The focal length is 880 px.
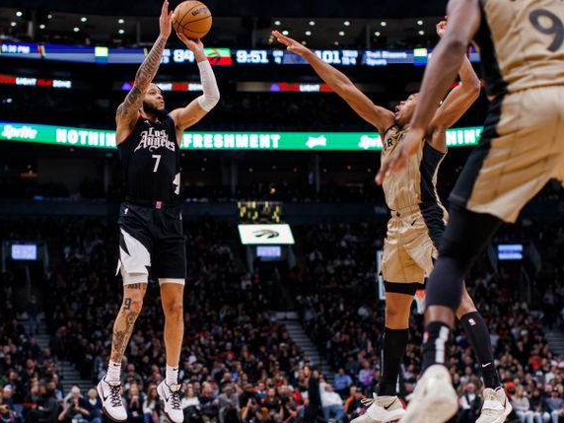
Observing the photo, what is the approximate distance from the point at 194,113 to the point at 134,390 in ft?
35.2

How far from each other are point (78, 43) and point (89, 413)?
22.9 meters

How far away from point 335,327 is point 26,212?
1411 cm

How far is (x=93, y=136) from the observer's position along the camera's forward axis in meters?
32.9

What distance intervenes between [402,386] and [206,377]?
4.69m

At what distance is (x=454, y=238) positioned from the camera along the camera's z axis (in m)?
3.64

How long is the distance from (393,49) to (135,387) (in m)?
22.8

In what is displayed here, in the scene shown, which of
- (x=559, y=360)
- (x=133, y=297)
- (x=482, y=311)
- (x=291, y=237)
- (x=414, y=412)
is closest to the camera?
(x=414, y=412)

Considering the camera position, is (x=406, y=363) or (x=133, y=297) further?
(x=406, y=363)

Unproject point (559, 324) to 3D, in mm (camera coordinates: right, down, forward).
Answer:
(8824, 3604, 27651)

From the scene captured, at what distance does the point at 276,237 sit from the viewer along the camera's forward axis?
1303 inches

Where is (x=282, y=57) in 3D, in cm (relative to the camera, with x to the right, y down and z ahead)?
(2, -635, 3632)

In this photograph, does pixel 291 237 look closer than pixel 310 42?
Yes

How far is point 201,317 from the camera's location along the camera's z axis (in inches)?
1025

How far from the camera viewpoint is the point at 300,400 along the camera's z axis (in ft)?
59.9

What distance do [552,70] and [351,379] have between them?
18119 mm

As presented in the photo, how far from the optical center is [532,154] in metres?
3.55

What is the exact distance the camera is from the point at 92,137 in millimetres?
32827

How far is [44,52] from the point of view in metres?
34.6

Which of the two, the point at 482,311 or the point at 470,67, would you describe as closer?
the point at 470,67

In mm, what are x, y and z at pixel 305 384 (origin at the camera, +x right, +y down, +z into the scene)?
(501, 3731, 18851)

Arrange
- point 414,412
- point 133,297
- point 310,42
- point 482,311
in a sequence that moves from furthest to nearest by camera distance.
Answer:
point 310,42
point 482,311
point 133,297
point 414,412

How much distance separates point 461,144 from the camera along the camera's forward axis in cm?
3313
